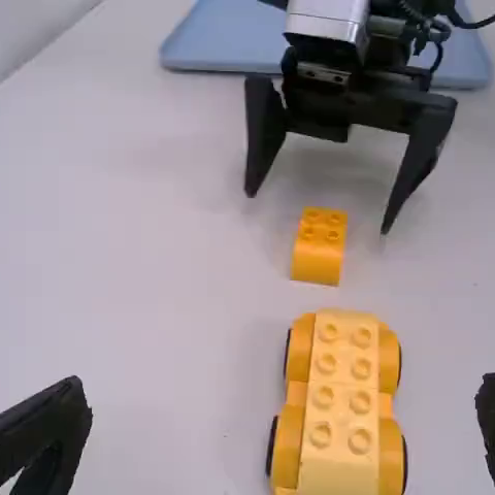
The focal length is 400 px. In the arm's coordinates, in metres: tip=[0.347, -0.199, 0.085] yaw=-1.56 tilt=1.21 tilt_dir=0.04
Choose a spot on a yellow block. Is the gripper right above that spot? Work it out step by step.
Yellow block: pixel (318, 257)
Spot straight below the gripper: (298, 488)
Error right in the picture ~ 0.015 m
Error up in the picture ~ 0.133 m
Picture right, in the arm's axes = (cos(yaw), sin(yaw)) = (cos(-1.56), sin(-1.56)) = (0.011, -1.000)
Picture up, in the arm's axes = (-sin(yaw), cos(yaw)) = (1.000, 0.011)
Move = error right * picture right + error up * picture up = 0.015 * (0.011, -1.000) + 0.133 * (1.000, 0.011) = (0.133, -0.014) m
New position = tip + move = (0.347, -0.199) + (0.133, -0.014) = (0.480, -0.213) m
Length of the move = sqrt(0.133**2 + (-0.014)**2) = 0.134 m
Lined up (within 0.02 m)? 0.134 >= 0.02, so no
